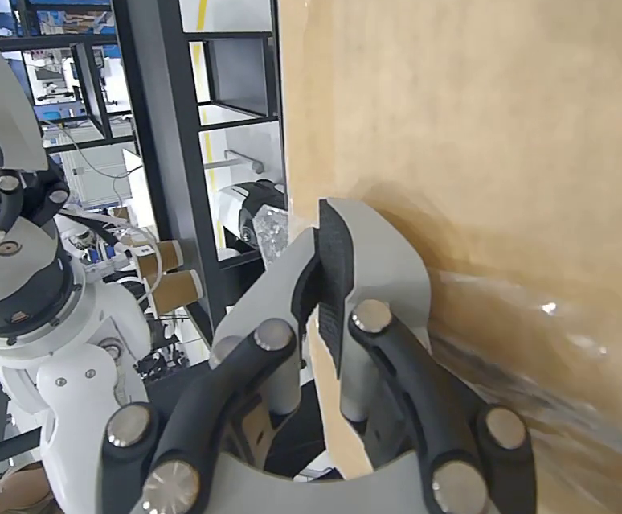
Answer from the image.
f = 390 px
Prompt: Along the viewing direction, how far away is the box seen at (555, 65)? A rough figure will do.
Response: 0.06 m

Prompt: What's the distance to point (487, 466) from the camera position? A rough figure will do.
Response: 0.07 m

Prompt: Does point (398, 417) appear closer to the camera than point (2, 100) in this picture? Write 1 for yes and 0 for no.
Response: 1

